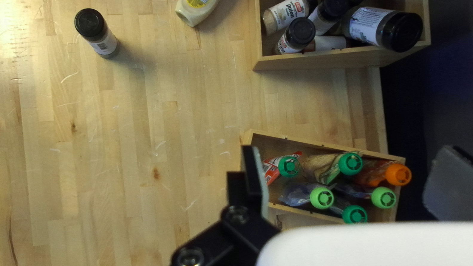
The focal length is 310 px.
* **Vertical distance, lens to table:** 59.8 centimetres.
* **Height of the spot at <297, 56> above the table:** 8.0 centimetres.
